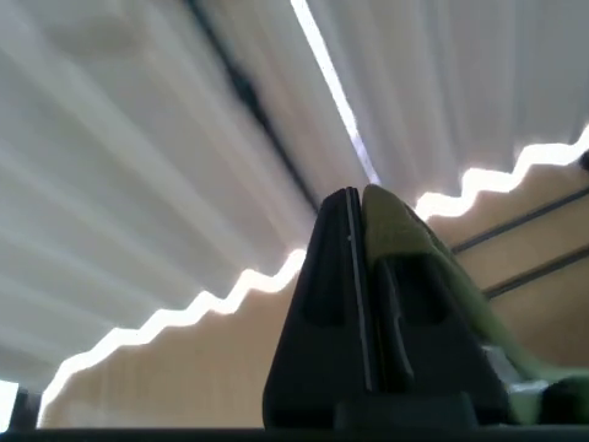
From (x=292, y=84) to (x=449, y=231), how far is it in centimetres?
64.9

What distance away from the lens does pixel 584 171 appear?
1083 millimetres

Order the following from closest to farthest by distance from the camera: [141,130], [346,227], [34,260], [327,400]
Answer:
[327,400]
[346,227]
[141,130]
[34,260]

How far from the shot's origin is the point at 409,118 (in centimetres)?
93.7

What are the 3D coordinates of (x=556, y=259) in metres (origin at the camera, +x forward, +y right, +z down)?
(0.999, 0.682, 0.101)

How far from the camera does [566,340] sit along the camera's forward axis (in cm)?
90.3

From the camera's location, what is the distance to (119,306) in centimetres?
128.6

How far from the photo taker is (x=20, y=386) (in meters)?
1.435

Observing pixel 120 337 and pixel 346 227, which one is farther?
pixel 120 337

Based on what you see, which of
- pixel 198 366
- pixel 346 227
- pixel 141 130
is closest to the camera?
pixel 346 227

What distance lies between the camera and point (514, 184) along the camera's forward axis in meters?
1.147

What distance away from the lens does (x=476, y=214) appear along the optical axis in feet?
3.782

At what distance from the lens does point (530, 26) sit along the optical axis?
2.664 ft

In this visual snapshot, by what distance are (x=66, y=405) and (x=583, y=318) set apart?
1.576 meters

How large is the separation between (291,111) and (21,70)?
18.79 inches

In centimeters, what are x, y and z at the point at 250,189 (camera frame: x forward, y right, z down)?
(100.4, -10.5, -7.7)

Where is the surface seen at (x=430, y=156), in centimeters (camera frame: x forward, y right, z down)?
(103.9, 35.6, -17.0)

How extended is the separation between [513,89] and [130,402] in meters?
1.418

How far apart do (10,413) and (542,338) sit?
1.620 m

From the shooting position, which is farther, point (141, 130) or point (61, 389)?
point (61, 389)

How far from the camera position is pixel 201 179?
954 mm

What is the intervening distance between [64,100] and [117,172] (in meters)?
0.187

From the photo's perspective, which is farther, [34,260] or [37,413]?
[37,413]
